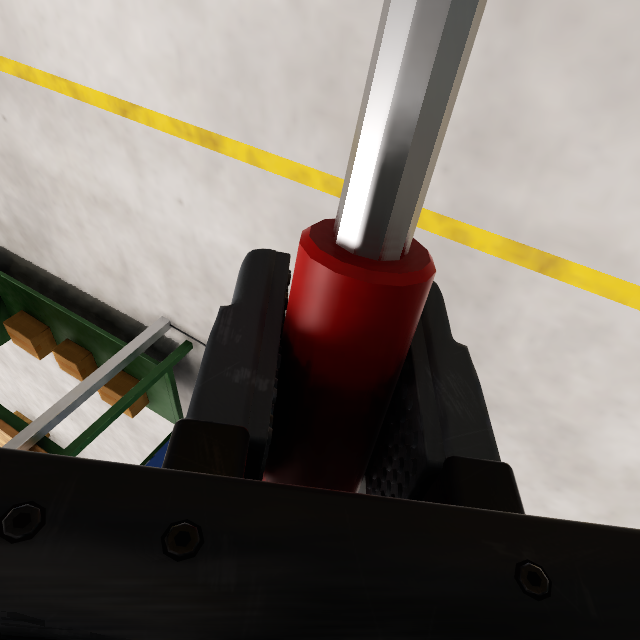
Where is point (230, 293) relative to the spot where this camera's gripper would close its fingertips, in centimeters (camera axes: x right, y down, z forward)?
(-40.6, -12.0, 215.6)

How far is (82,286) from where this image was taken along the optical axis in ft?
10.03

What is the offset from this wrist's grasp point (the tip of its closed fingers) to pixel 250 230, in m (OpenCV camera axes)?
(-0.272, -0.347, 1.833)

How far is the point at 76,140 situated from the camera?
2.21 metres

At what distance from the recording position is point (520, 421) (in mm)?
1816

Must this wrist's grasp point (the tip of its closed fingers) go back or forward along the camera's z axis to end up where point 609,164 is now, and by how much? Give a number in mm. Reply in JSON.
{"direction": "forward", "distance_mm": 1045}

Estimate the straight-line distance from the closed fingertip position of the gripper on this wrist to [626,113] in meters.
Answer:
1.26

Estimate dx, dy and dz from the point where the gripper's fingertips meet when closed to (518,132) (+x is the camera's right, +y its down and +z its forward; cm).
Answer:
(48.2, -45.8, 110.8)

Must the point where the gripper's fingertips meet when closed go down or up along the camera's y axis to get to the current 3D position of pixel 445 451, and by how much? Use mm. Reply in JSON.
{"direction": "down", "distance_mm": 22}

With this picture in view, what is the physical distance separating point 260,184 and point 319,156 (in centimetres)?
29.3

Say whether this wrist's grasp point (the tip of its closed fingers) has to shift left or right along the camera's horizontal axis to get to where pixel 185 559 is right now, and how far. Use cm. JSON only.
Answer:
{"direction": "left", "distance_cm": 1.8}

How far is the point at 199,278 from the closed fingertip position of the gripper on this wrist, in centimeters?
229.3

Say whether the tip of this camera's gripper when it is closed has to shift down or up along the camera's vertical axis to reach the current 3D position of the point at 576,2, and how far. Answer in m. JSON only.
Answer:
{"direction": "up", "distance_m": 0.646}

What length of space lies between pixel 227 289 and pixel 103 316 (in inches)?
50.50

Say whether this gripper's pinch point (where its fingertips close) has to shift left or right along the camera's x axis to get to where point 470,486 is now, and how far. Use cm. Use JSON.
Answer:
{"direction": "right", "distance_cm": 2.0}

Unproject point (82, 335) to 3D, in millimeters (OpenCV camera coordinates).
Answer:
(-1399, 91, 2989)

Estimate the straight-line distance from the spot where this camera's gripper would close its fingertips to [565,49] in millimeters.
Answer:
1237

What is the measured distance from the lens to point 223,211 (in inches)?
78.00

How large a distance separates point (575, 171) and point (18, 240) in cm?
314.6

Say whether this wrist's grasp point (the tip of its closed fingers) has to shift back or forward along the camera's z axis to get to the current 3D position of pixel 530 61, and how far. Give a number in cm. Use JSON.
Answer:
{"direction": "forward", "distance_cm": 100.5}
